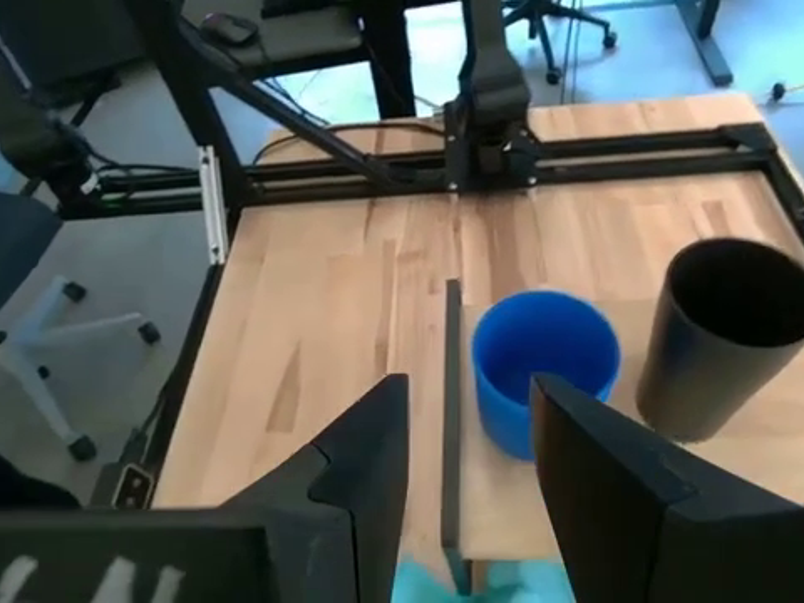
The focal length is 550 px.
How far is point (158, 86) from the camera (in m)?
2.880
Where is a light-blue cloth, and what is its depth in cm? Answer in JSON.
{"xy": [531, 575], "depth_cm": 42.6}
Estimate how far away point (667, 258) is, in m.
0.656
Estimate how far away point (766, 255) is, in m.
0.300
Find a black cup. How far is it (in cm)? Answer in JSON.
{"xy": [742, 307], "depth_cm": 32.1}
